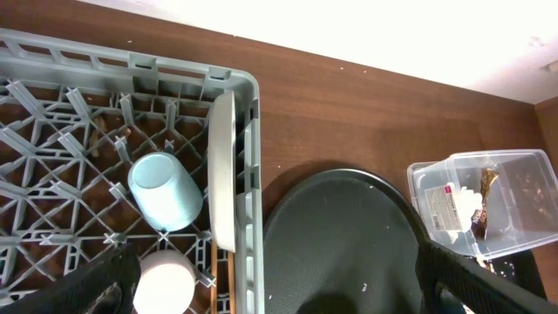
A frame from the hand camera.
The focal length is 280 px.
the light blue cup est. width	6.4 cm
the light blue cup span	9.4 cm
